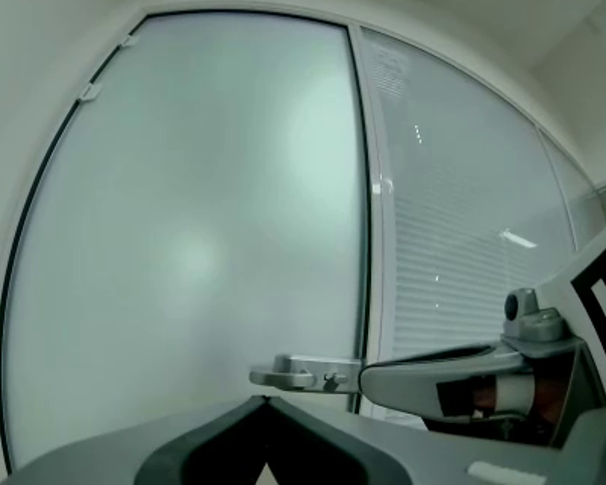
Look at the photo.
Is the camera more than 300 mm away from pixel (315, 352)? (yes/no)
yes
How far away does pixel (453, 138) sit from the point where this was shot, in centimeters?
Estimated at 69.5 cm.
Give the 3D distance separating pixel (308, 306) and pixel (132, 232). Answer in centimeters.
~38.4 cm
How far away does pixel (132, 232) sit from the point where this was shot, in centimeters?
It's 39.0 cm away.
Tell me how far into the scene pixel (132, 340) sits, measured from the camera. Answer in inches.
Estimated at 12.7 in.
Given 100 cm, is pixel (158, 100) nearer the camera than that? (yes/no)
yes
